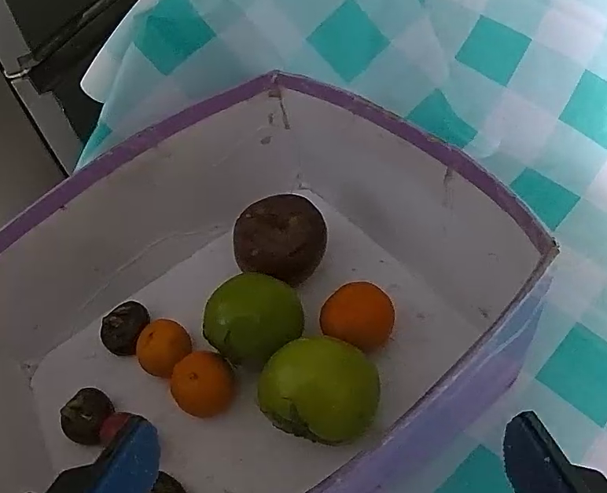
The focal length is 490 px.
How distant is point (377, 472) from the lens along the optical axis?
18.6cm

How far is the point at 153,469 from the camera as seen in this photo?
0.344ft

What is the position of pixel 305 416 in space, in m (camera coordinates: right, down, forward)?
(0.000, 0.085, 0.233)

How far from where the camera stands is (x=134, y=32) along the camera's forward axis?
0.329m

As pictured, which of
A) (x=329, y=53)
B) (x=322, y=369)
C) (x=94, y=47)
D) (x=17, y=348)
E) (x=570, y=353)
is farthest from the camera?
(x=94, y=47)

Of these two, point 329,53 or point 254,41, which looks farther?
point 329,53

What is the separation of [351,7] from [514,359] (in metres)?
0.300

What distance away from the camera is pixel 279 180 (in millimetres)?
397

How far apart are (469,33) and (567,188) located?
17.4 cm

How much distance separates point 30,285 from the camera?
31.6 centimetres

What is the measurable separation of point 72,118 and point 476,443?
58.5cm

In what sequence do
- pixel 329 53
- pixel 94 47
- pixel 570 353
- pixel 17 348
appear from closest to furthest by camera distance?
1. pixel 570 353
2. pixel 17 348
3. pixel 329 53
4. pixel 94 47

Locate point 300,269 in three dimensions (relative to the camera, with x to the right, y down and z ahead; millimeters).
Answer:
(-2, 15, 316)

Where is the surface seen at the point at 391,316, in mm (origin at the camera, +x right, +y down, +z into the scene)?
(52, 42, 285)

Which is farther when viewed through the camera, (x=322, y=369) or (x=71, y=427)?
(x=71, y=427)

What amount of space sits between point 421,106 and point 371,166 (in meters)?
0.121

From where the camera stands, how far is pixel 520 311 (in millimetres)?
183

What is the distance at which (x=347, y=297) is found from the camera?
0.945 ft

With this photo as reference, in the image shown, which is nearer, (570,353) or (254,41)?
(570,353)

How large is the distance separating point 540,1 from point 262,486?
45.0cm

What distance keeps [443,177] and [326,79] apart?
0.167 metres

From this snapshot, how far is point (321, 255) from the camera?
1.065 ft

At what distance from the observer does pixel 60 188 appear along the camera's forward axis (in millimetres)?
301
